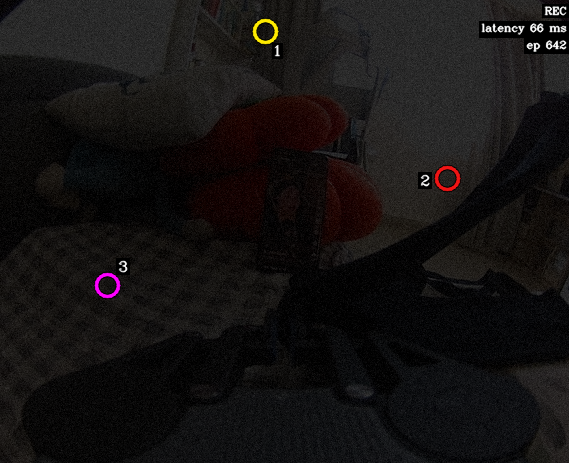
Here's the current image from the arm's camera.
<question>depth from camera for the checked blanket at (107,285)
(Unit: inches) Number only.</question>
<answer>9.2</answer>
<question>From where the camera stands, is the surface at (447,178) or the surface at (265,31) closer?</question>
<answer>surface at (265,31)</answer>
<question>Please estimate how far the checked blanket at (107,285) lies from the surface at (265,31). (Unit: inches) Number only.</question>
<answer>84.7</answer>
